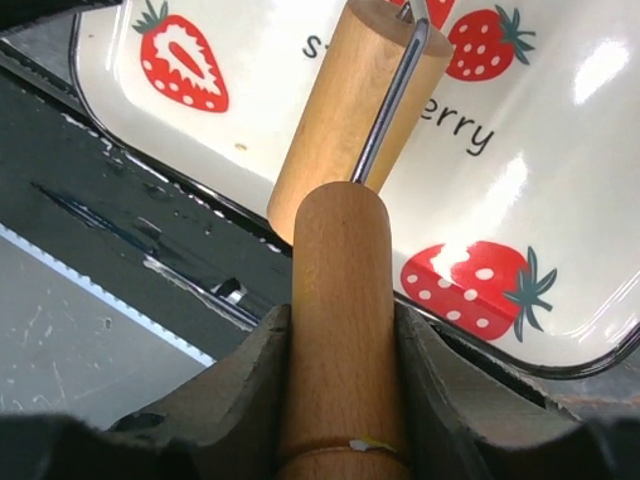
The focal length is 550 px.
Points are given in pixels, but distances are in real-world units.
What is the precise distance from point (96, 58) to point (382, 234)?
254 mm

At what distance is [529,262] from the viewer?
0.968 ft

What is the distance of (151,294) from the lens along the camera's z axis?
399 mm

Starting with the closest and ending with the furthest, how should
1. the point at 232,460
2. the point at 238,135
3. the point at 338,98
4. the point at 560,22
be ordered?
the point at 232,460 → the point at 338,98 → the point at 560,22 → the point at 238,135

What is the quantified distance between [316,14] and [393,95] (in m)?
0.13

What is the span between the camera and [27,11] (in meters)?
0.27

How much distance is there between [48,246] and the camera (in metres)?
0.41

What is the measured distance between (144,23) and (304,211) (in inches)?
8.47

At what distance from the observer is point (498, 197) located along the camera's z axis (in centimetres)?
28.6

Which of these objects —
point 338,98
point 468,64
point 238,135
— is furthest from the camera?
point 238,135

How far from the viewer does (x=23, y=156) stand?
1.263 ft

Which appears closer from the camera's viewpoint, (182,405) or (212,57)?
(182,405)

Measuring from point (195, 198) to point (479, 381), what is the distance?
0.947 feet

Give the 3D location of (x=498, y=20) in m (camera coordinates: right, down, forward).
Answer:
(0.083, -0.102, 0.250)

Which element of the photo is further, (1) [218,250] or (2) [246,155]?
(1) [218,250]

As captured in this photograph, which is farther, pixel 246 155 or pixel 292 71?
pixel 246 155

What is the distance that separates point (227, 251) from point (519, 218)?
0.19m

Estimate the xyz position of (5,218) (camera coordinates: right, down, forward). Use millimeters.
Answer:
(-232, -16, 416)

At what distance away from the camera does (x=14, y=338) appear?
47.5 centimetres

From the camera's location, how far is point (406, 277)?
12.81 inches

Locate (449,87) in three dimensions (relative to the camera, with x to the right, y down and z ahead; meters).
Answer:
(0.065, -0.076, 0.270)

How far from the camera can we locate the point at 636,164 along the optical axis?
25.5 cm

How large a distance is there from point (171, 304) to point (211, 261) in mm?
52
